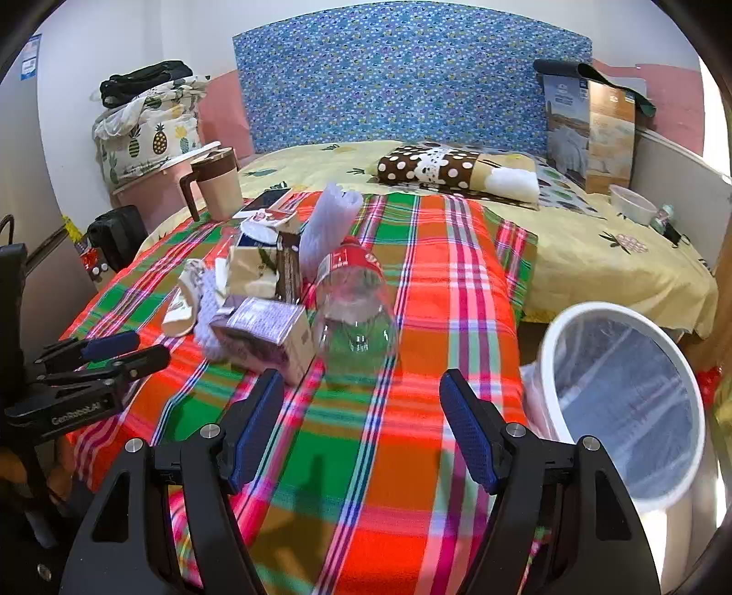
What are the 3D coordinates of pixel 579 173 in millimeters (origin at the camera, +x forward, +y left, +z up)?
(806, -923, 545)

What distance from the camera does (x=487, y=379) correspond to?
18.9 cm

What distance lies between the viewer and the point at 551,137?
93.9cm

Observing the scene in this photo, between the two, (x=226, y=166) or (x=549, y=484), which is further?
(x=226, y=166)

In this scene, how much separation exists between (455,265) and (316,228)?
151mm

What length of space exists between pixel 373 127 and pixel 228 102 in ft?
2.841

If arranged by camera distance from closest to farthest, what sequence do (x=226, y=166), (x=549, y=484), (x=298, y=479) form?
(x=549, y=484)
(x=298, y=479)
(x=226, y=166)

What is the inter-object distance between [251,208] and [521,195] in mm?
656

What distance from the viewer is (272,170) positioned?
3.515ft

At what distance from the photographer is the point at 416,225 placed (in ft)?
1.228

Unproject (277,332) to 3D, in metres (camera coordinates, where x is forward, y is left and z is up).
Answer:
(0.178, 0.053, -0.018)

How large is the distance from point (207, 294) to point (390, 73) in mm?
1380

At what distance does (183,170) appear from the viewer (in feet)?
2.963

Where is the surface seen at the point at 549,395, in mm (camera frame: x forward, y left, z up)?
(170, -145, -69)

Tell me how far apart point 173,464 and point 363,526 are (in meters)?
0.114

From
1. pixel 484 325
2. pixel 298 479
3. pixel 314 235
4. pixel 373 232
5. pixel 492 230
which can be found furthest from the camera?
pixel 492 230

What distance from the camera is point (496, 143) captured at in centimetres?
113.0

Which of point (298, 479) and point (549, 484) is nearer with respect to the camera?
point (549, 484)

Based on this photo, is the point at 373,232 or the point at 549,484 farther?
the point at 373,232

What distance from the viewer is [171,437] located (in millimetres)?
164

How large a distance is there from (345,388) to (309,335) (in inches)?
1.85

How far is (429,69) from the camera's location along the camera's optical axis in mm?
962

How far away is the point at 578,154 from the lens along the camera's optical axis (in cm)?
77.1
